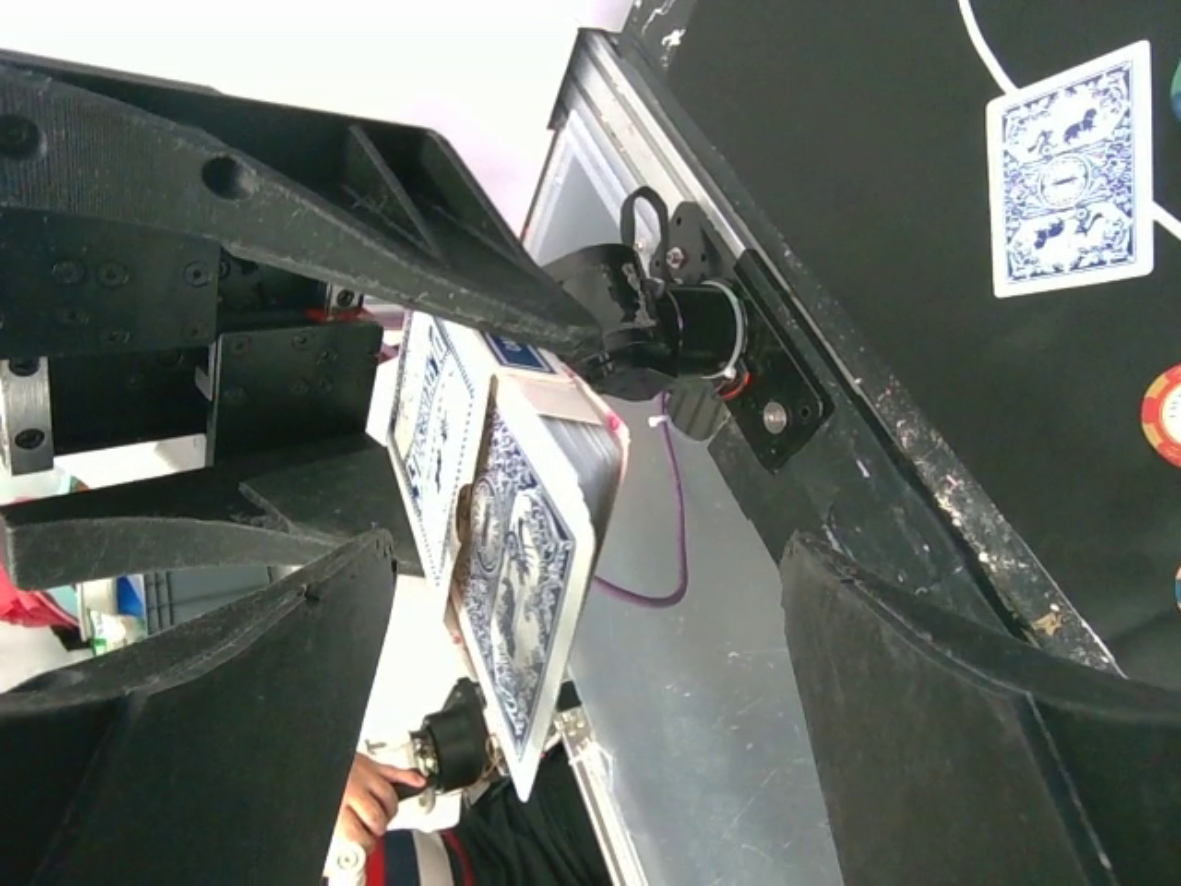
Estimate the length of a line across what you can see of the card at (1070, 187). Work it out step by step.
Real size: about 8.7 cm
Opposite edges: (1068, 72), (1072, 286)
Size in the image = sqrt((1072 - 1068)^2 + (286 - 72)^2) = 214 px
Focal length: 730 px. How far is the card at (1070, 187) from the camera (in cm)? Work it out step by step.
Depth = focal length * real size / size in the image = 730 * 8.7 / 214 = 29.7 cm
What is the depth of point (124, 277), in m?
0.159
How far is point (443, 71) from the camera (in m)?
0.598
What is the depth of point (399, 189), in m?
0.165
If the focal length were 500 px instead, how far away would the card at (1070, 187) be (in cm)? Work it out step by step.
Depth = focal length * real size / size in the image = 500 * 8.7 / 214 = 20.3 cm
